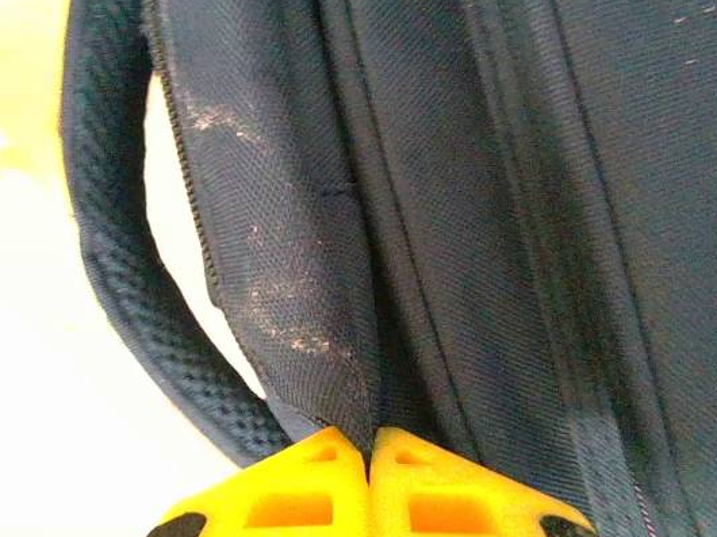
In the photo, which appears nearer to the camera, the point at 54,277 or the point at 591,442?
the point at 591,442

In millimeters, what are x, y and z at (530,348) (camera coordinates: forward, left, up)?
(102, -33, -15)

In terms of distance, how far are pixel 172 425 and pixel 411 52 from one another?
32.5cm

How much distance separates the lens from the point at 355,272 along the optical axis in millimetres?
90

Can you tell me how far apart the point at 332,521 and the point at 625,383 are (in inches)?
2.51

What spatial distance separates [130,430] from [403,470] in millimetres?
346

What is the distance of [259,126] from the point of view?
0.287 ft

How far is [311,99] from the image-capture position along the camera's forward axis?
9.3 centimetres

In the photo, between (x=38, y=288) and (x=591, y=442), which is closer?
(x=591, y=442)

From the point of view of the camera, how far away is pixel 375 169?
9.5cm

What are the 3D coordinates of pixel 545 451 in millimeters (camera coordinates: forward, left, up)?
(102, -36, -35)

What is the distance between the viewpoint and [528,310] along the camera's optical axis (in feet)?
0.336

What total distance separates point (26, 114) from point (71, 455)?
0.800 ft

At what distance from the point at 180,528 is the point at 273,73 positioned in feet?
0.225

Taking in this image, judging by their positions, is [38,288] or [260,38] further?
[38,288]

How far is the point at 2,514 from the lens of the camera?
42.4cm

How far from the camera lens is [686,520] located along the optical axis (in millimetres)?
103

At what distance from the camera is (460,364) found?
0.098 m

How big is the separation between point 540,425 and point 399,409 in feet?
0.091

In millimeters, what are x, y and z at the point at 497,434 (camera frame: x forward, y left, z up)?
(101, -26, -32)

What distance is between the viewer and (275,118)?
87 mm
